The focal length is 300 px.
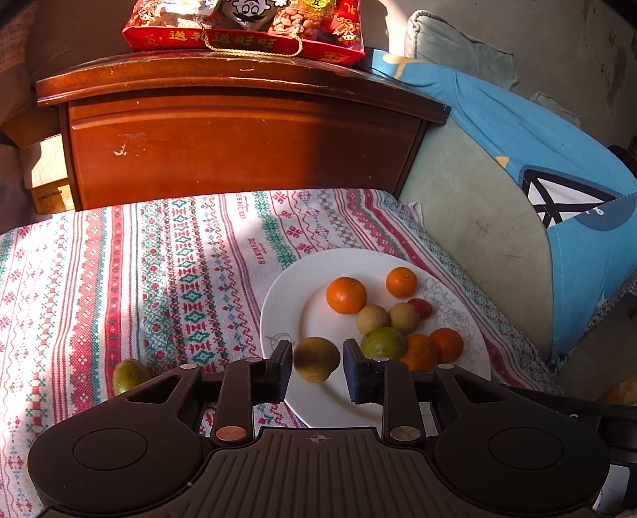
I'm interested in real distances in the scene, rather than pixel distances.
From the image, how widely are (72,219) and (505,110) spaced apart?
494 millimetres

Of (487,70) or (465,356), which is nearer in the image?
(465,356)

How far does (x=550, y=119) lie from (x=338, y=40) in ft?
1.157

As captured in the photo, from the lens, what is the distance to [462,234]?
13.91 inches

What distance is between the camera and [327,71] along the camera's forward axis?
0.252m

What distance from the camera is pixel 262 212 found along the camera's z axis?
32.8 cm

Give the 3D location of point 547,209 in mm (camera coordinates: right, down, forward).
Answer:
(234, -68, 235)

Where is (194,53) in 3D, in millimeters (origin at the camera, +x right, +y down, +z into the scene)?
(-145, -256, 250)

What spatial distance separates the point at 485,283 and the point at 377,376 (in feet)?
0.948

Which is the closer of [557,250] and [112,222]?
[557,250]

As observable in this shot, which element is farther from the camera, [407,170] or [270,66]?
[407,170]

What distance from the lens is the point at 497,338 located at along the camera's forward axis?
10.31 inches

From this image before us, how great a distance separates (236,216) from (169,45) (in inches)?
13.52

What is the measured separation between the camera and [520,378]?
23.4cm

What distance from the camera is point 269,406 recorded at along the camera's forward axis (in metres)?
0.182

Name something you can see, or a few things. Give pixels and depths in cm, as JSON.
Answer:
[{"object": "white plate", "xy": [287, 287], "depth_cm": 24.4}, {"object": "green fruit", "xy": [129, 375], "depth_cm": 14.8}, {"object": "cloth-covered table", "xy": [159, 259], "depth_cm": 24.5}, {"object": "wooden cabinet", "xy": [238, 139], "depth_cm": 29.0}, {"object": "brown-green fruit", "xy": [316, 358], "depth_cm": 14.4}, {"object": "blue cushion", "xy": [557, 191], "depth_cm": 22.0}]

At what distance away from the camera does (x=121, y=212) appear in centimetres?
25.5

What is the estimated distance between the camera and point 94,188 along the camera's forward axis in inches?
9.93
